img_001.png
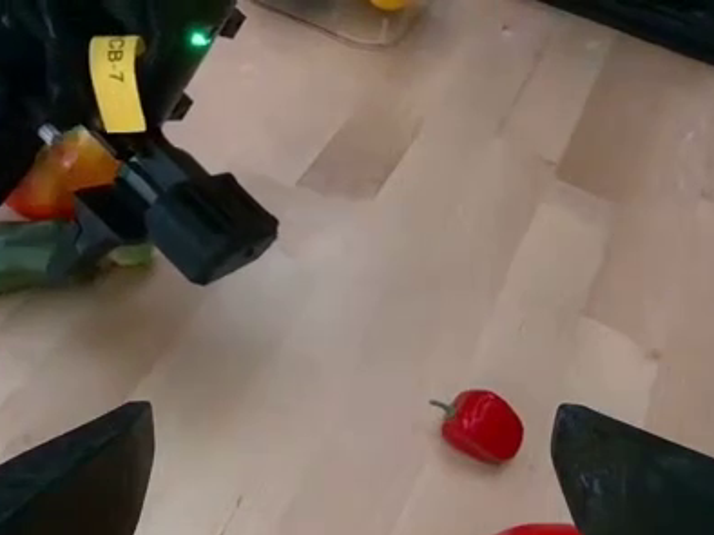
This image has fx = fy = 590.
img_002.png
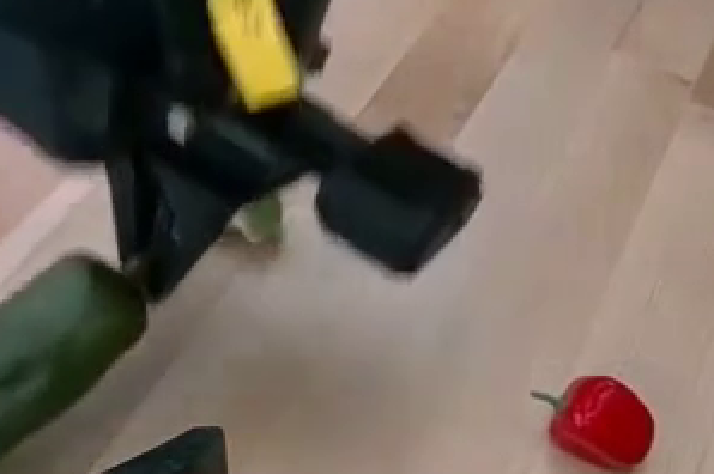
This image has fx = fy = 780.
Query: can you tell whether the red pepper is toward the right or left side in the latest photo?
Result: right
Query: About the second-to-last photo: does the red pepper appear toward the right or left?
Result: right
